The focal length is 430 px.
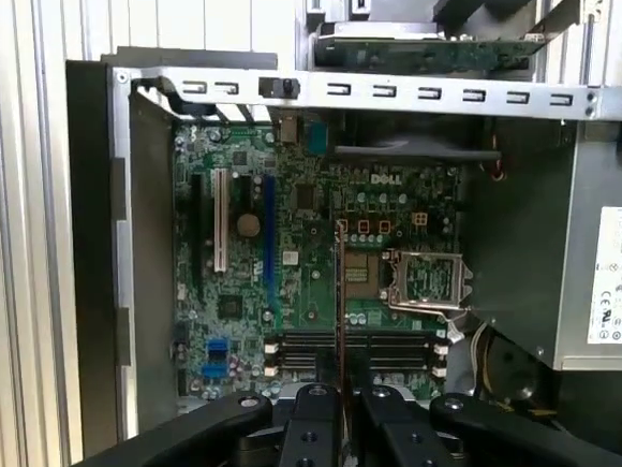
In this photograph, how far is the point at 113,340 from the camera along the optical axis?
0.709 feet

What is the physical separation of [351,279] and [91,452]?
231mm

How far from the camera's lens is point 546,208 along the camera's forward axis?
253mm

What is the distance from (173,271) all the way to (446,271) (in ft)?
0.796

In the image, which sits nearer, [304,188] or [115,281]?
[115,281]

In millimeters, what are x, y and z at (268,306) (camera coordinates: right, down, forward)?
(-38, 65, 377)

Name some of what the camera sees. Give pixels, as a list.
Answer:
- ram (340, 296)

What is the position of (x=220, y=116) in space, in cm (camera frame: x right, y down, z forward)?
(-7.0, -9.0, 32.9)

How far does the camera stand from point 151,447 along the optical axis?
8.5 centimetres

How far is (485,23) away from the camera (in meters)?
0.365

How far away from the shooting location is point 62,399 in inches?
15.34

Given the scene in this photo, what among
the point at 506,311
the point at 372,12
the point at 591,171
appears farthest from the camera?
the point at 372,12

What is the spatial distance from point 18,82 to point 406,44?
322 mm

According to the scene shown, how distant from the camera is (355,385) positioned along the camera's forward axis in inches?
4.75

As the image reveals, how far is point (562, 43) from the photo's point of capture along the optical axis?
375mm

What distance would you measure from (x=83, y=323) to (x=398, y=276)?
0.818ft

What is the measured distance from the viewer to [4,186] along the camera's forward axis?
0.369 meters

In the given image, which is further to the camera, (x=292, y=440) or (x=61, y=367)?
(x=61, y=367)
